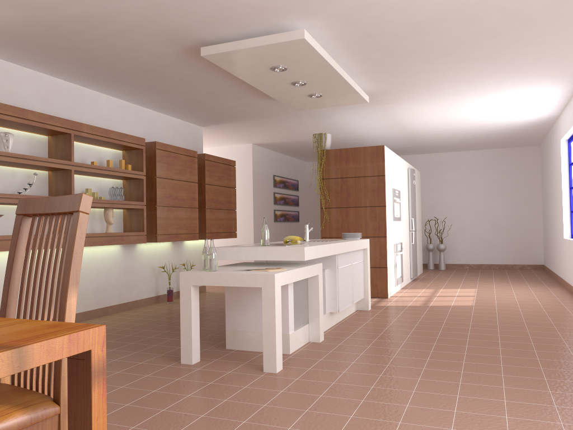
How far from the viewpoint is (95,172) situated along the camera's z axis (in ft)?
16.3

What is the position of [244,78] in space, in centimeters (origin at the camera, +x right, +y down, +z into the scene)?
(-39, -129, 467)

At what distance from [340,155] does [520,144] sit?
4975 millimetres

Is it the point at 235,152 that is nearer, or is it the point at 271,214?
the point at 235,152

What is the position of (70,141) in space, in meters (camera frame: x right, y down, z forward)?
(-2.04, -0.69, 4.69)

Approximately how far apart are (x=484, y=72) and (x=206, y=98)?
3087mm

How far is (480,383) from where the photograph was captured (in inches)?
116

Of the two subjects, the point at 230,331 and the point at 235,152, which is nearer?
the point at 230,331

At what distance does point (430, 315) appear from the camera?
5.18m

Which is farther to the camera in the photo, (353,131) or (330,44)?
(353,131)

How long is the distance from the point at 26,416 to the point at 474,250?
406 inches

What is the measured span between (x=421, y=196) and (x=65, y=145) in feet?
26.2

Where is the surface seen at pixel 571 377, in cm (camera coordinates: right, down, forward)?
(173, 99, 302)

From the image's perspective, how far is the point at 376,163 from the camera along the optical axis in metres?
6.53

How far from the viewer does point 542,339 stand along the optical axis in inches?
159

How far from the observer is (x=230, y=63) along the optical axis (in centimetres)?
425

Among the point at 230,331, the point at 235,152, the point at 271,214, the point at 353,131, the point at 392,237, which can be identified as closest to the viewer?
the point at 230,331

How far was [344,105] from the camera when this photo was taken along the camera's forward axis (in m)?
5.80

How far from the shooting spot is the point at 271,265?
3.97m

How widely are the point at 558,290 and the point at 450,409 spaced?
526cm

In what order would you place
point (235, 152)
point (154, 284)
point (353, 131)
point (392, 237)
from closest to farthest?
1. point (154, 284)
2. point (392, 237)
3. point (353, 131)
4. point (235, 152)

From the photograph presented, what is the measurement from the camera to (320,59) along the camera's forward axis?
418cm

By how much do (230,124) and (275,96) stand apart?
2207 mm
